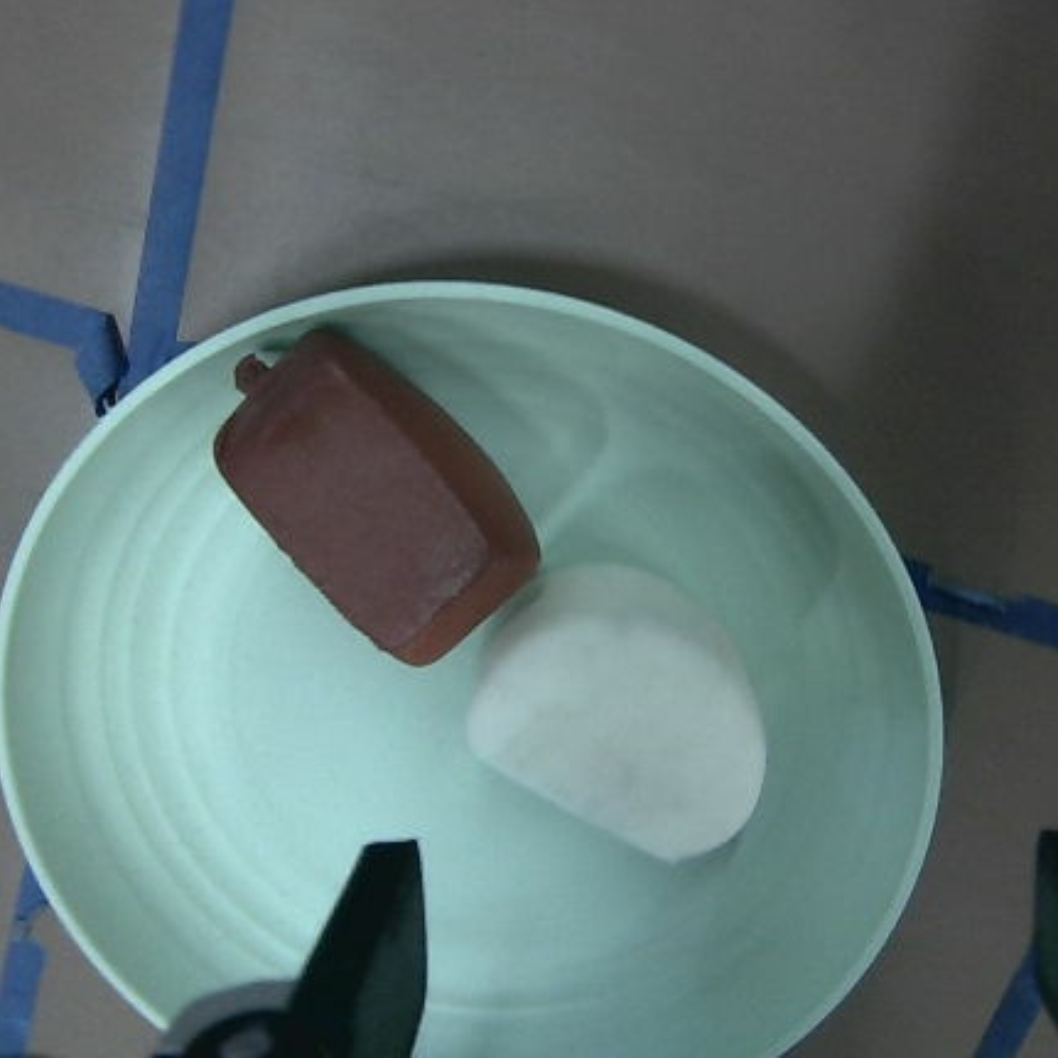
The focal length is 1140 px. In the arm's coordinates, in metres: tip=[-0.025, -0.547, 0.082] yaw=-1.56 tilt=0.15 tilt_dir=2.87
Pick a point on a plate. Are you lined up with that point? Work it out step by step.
Plate: pixel (204, 740)
Spot straight below the gripper: (712, 683)
Offset right in the picture ≈ -0.111 m
Offset up in the picture ≈ -0.023 m
Picture right, in the arm's axes = (cos(yaw), sin(yaw)) = (cos(-1.56), sin(-1.56)) = (0.011, -1.000)
Picture up, in the arm's axes = (-sin(yaw), cos(yaw)) = (1.000, 0.011)
Move = offset right * picture right + offset up * picture up = -0.111 * (0.011, -1.000) + (-0.023) * (1.000, 0.011) = (-0.024, 0.111) m
Goal = tip + move = (-0.025, -0.547) + (-0.024, 0.111) = (-0.049, -0.436) m
Distance to move = sqrt((-0.024)^2 + 0.111^2) = 0.114 m
Lined up (within 0.02 m)? 0.114 >= 0.02, so no
